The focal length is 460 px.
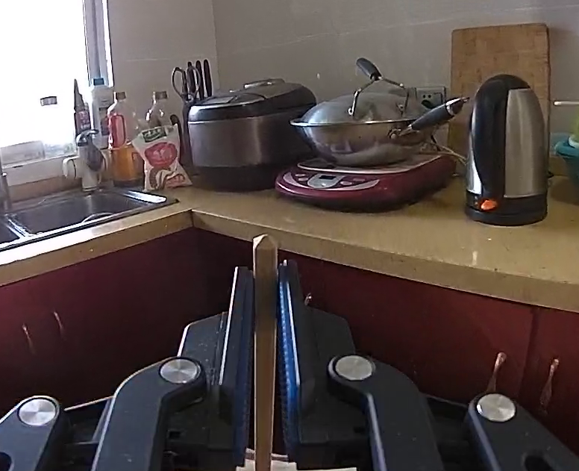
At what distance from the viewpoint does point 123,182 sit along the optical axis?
1238mm

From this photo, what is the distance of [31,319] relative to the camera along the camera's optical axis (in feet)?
2.393

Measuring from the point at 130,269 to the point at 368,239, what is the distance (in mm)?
479

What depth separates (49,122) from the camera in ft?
4.243

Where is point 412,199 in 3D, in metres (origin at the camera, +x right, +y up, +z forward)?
(0.234, 0.064, 0.850)

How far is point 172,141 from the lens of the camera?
47.41 inches

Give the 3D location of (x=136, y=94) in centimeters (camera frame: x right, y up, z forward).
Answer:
(-44.5, 40.4, 123.4)

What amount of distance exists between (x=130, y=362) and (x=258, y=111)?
24.49 inches

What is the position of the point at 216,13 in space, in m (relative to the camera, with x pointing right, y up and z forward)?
(-0.272, 0.834, 1.564)

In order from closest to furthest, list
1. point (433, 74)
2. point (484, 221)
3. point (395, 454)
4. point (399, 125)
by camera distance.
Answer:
point (395, 454) < point (484, 221) < point (399, 125) < point (433, 74)

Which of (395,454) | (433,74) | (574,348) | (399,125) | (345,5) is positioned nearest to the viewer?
(395,454)

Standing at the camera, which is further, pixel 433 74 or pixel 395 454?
pixel 433 74

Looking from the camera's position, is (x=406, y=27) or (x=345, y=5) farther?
(x=345, y=5)

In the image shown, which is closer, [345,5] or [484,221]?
[484,221]

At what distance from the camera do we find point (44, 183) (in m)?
1.222

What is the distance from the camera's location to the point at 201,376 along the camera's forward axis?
8.2 cm

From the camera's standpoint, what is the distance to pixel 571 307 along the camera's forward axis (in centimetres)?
46.8

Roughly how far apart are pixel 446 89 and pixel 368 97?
1.239ft

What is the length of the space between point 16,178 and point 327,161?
901mm

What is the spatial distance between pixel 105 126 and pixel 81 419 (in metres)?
1.303

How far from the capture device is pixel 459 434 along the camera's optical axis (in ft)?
0.244

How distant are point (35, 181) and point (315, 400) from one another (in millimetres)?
1365

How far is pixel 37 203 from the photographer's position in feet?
3.694
